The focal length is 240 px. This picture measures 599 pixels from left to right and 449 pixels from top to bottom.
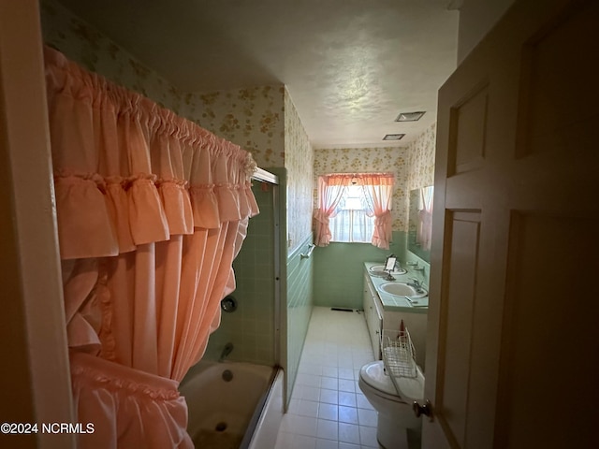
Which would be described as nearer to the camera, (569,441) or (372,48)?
(569,441)

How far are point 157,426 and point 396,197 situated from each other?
3.26 m

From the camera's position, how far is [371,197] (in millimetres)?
3332

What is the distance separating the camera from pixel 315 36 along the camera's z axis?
1.17m

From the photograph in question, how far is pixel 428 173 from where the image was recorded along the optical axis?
2.44 meters

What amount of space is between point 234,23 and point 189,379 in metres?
2.17

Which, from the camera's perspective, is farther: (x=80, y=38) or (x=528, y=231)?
(x=80, y=38)

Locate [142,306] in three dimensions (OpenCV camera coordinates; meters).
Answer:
(-0.41, 0.21, 0.62)

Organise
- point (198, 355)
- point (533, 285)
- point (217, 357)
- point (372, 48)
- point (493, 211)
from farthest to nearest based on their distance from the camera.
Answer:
point (217, 357)
point (372, 48)
point (198, 355)
point (493, 211)
point (533, 285)

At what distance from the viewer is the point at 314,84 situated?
5.35 ft

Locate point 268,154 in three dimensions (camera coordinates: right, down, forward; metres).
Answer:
(-0.23, -0.51, 1.73)

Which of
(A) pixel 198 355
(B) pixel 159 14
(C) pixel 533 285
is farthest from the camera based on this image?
(B) pixel 159 14

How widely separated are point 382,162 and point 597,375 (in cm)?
320

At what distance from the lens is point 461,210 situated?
71 cm

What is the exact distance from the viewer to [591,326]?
1.14 ft

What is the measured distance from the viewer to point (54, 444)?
1.08ft

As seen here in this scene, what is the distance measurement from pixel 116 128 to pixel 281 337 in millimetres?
1688

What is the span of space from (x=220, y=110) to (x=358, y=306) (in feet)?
9.95

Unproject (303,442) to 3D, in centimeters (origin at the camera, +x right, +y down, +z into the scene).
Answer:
(3, 144, 157)

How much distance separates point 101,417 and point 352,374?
212 centimetres

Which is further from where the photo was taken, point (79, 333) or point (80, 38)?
point (80, 38)

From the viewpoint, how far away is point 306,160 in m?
2.79

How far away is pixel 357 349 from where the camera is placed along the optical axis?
258 cm
